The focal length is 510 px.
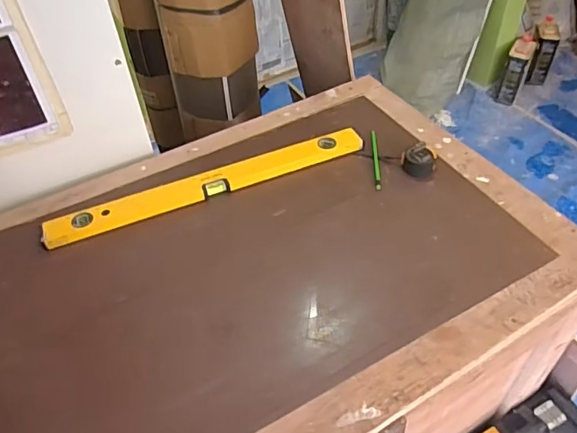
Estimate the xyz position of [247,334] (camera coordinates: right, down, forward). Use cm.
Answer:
(-5.8, 16.9, 72.5)

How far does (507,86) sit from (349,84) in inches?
59.98

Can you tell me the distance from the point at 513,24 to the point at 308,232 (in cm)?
186.5

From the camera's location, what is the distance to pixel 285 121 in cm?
109.4

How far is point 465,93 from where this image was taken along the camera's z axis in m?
2.47

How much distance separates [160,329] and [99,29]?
500 millimetres

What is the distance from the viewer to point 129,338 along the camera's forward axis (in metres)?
0.72

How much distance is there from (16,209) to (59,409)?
1.494 ft

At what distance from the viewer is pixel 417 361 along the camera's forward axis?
69.5 centimetres

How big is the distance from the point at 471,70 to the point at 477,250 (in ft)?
6.21

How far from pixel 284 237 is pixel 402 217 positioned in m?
0.21

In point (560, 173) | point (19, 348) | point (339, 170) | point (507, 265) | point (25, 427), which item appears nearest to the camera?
point (25, 427)

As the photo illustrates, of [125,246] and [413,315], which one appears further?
[125,246]

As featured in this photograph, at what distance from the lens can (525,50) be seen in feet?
7.40

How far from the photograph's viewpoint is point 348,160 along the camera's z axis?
0.98 m

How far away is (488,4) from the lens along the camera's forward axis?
2.19m

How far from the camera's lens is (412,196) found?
0.91 metres

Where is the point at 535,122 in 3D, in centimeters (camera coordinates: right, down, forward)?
(112.3, -42.6, 229.7)

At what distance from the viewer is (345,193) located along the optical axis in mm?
927

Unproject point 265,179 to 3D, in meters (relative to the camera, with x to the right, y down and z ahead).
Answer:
(-0.044, -0.069, 0.952)

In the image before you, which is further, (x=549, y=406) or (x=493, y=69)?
(x=493, y=69)

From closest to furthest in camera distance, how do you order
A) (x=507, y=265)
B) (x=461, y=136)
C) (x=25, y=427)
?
1. (x=25, y=427)
2. (x=507, y=265)
3. (x=461, y=136)
